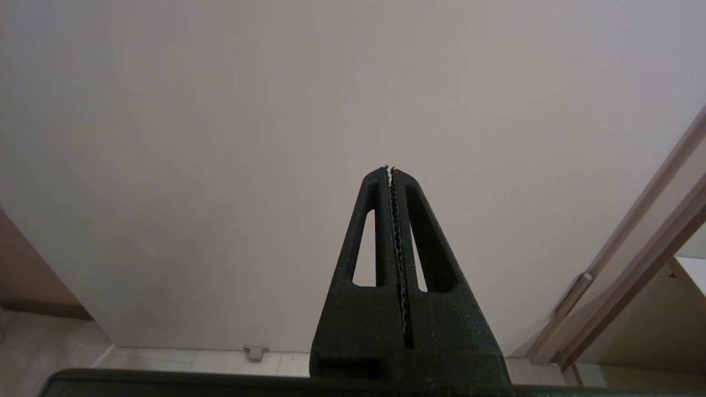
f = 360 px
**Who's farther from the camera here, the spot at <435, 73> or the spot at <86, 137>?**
The spot at <86, 137>.

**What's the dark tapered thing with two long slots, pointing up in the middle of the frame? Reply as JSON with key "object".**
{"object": "robot gripper with its fingers closed"}

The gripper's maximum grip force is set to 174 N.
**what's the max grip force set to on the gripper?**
174 N

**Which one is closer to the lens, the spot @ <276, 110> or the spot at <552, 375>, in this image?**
The spot @ <276, 110>.

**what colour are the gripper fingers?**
Black

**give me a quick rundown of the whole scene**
A wrist or hand-held camera is looking past a closed gripper at a large, plain, pale flat surface. Brownish frame-like strips run along the right side, with part of a light shelf-like surface beyond them. Light tiles and a small grey fitting show along the bottom edge.

